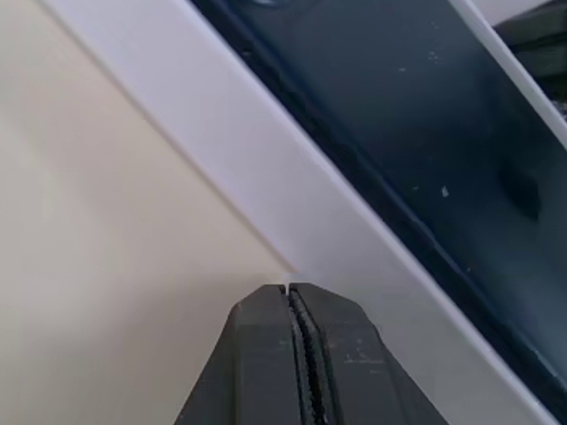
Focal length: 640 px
Question: Please report the distance between the lens and pixel 110,244. Give it in cm.
Answer: 9.7

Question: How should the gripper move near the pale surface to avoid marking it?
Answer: Slowly, with only light contact.

Question: I want to know how far the spot located at 244,168 is from pixel 131,317. Give it in cm.
Answer: 2.9

Question: Say which is more distant from the camera: pixel 527,99 or pixel 131,317.
Answer: pixel 527,99

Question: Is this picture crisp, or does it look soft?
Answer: It looks soft and somewhat blurry, with little fine detail.

Question: Estimate depth: the spot located at 244,168. Give it in cm.
Answer: 10.1

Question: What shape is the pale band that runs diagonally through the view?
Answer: It is a long, straight strip with roughly parallel edges.

